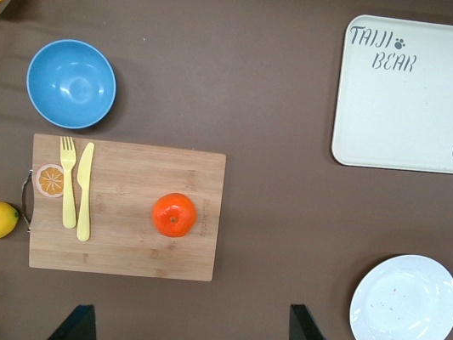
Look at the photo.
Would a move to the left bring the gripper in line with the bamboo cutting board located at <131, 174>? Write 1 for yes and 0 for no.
1

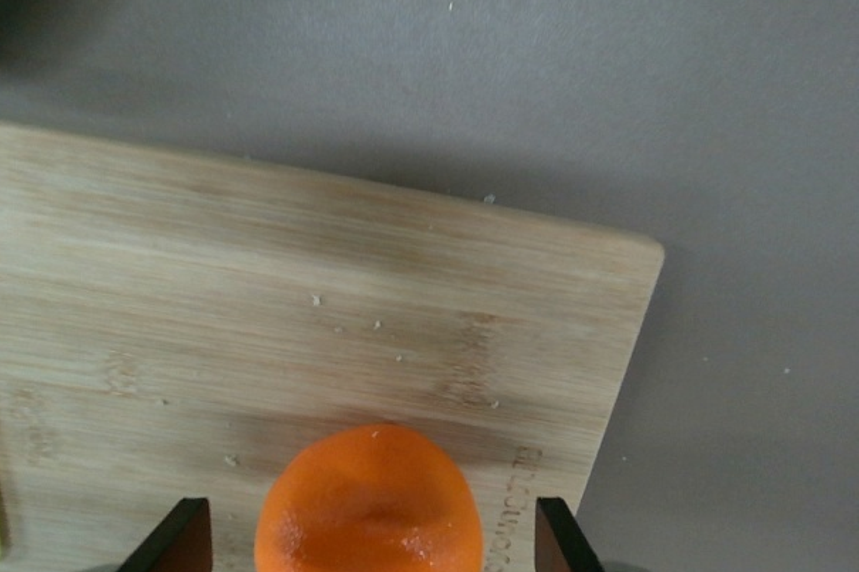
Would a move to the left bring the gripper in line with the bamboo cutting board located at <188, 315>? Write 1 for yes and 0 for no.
1

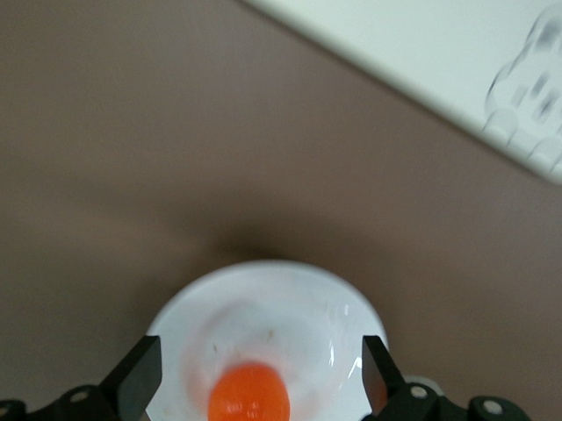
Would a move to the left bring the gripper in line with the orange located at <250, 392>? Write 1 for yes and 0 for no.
1

